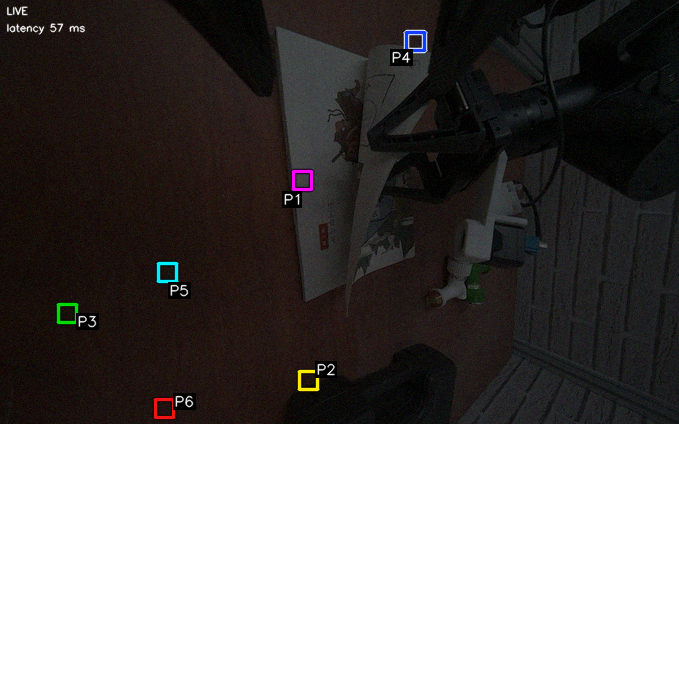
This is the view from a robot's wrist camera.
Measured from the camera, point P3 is 144mm away.
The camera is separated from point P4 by 317mm.
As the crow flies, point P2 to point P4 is 408mm.
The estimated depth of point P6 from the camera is 177mm.
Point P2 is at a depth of 256mm.
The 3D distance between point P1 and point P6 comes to 198mm.
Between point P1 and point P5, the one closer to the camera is point P5.
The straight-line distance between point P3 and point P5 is 51mm.
